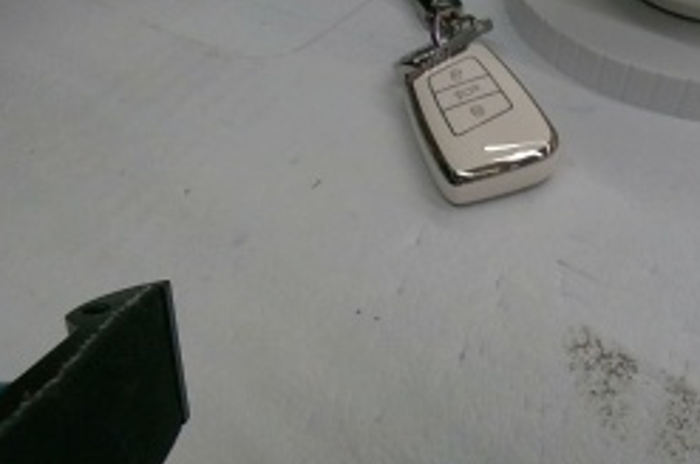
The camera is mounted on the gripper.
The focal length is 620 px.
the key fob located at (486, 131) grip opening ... 4 centimetres
